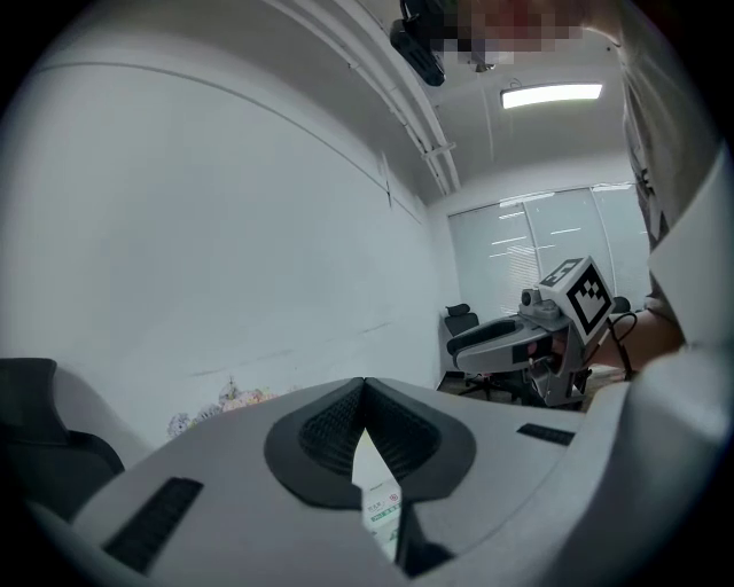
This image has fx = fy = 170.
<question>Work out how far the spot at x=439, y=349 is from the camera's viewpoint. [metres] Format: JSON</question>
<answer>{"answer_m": 1.95}</answer>
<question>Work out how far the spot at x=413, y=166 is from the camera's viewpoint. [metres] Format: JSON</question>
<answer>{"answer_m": 1.88}</answer>
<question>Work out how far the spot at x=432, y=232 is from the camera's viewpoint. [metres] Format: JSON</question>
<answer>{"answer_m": 2.08}</answer>
